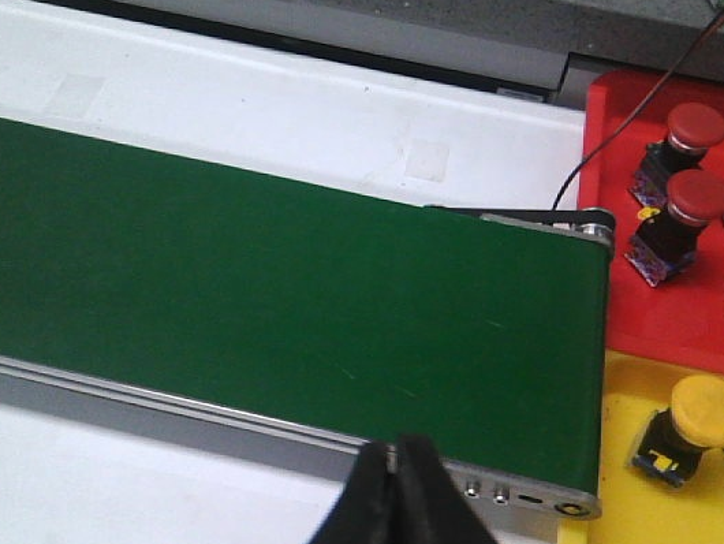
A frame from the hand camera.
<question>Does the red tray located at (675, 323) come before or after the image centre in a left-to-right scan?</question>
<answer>after</answer>
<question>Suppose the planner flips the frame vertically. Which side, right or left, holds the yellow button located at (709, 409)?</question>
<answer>right</answer>
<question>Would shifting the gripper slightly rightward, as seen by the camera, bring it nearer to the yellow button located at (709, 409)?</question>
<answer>yes</answer>
